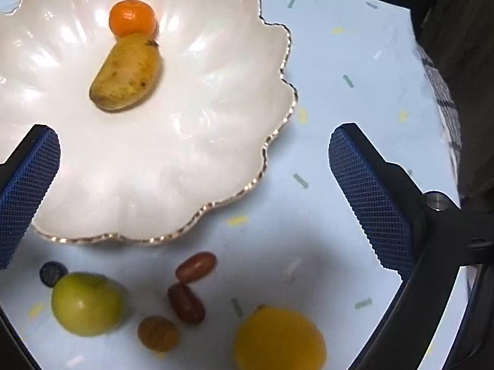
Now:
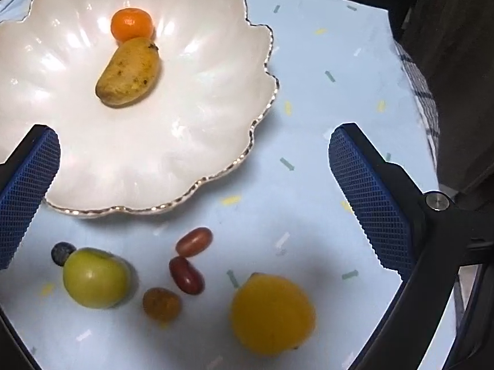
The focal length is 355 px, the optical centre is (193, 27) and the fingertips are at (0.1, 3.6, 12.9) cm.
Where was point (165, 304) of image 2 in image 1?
[163, 335]
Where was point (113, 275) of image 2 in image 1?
[106, 304]
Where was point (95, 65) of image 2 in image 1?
[90, 62]
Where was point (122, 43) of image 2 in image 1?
[120, 39]
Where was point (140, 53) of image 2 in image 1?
[137, 52]
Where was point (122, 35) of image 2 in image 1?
[121, 29]
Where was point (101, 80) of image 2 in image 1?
[95, 82]
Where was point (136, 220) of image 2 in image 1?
[132, 246]
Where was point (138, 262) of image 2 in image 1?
[134, 286]
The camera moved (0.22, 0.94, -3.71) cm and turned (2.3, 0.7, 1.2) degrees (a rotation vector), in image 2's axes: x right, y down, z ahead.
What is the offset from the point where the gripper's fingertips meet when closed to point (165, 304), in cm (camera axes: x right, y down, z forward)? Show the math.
Match in image 1: (163, 335)
Lens distortion: too large to triangulate
Depth ≈ 18.5 cm
Right of the camera ≈ -1.9 cm
Down from the camera ≈ 18.8 cm
Offset = (right, down, depth) − fingertips = (-1.9, 18.8, 18.5) − (0.1, 3.6, 12.9) = (-2.0, 15.2, 5.6) cm
Between the fingers? no
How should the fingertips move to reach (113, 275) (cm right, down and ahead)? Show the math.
Match in image 1: (106, 304)
Lens distortion: too large to triangulate
Depth ≈ 18.9 cm
Right of the camera ≈ -5.3 cm
Down from the camera ≈ 16.6 cm
Offset = (right, down, depth) − fingertips = (-5.3, 16.6, 18.9) − (0.1, 3.6, 12.9) = (-5.4, 13.0, 6.0) cm
Between the fingers? no
